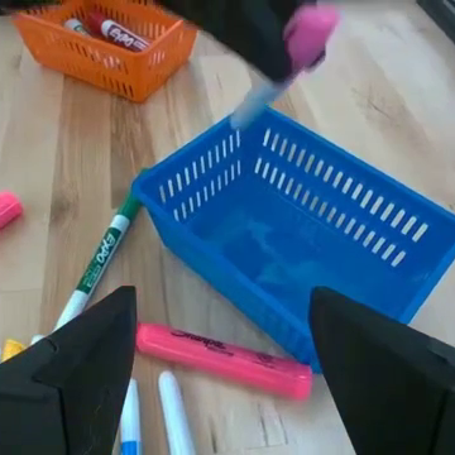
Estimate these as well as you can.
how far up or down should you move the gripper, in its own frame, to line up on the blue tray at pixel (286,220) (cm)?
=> Down: 3.8 cm.
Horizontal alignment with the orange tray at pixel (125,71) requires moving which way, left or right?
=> Left.
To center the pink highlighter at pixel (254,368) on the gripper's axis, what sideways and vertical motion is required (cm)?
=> Right: 2.6 cm / down: 8.7 cm.
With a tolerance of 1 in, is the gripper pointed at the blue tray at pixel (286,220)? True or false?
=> False.
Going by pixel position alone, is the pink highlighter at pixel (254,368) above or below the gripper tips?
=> Below.
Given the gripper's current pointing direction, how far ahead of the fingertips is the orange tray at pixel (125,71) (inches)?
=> Around 10.5 in.
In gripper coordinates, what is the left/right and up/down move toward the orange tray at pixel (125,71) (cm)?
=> Left: 5.9 cm / up: 6.0 cm.
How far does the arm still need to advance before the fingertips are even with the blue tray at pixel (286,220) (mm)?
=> Around 173 mm.
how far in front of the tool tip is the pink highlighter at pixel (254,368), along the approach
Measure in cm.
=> Around 7.9 cm.
